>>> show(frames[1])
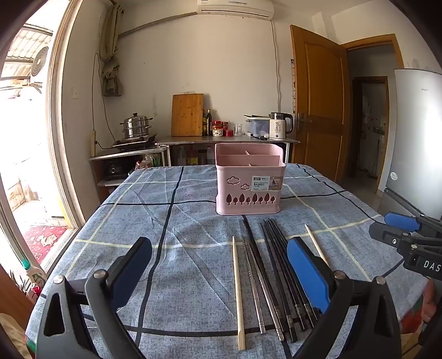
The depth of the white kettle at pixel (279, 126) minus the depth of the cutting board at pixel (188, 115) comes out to -26.2 cm.
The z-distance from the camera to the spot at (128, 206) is 39.3 cm.
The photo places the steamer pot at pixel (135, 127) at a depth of 126.6 cm.
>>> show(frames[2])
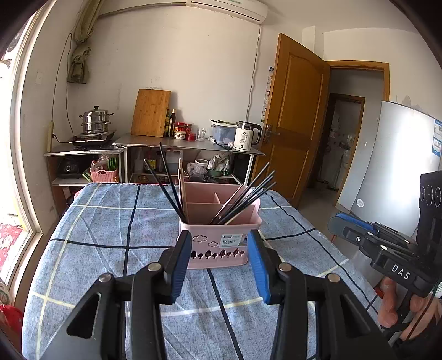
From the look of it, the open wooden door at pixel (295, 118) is 144.9 cm from the camera.
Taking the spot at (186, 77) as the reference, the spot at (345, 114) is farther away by 116.0 cm.
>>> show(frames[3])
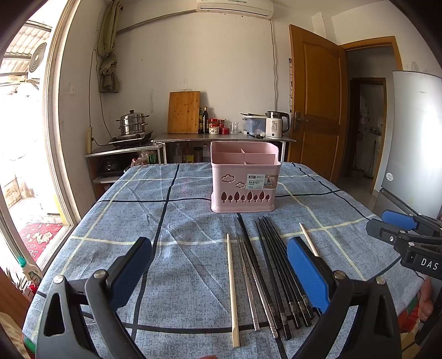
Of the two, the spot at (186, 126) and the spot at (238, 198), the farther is the spot at (186, 126).
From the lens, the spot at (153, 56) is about 125.3 cm away.
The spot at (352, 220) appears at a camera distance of 31.3 cm.
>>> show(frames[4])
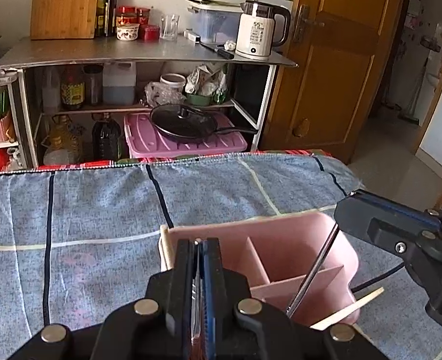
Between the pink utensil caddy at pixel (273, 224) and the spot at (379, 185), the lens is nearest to the pink utensil caddy at pixel (273, 224).
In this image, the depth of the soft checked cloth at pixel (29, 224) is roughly 34.1 cm.
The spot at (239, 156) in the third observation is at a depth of 37.1 cm.
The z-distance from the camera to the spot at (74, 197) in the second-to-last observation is 100.3 cm.
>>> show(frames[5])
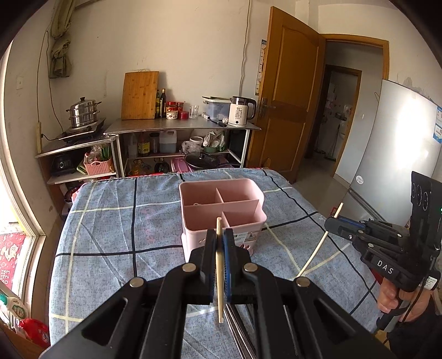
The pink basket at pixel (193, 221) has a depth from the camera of 29.6 cm.
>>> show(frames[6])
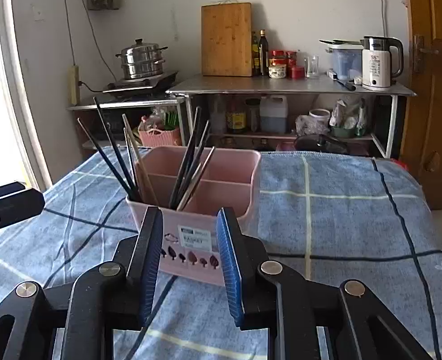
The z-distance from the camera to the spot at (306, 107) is 157.7 cm.
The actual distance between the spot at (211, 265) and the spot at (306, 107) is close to 146.0 cm.
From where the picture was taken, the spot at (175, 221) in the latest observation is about 30.0 cm away.
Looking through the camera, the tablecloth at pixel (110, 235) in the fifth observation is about 33.1 cm away.
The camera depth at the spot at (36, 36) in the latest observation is 106.8 cm.
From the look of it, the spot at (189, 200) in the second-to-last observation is 32.2 cm from the camera.
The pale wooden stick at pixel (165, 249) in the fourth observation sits 20.5 cm from the camera.
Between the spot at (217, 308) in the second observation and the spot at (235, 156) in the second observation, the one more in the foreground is the spot at (217, 308) in the second observation.
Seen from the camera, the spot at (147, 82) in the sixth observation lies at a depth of 131.6 cm.
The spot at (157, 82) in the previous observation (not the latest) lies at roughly 116.8 cm from the camera.
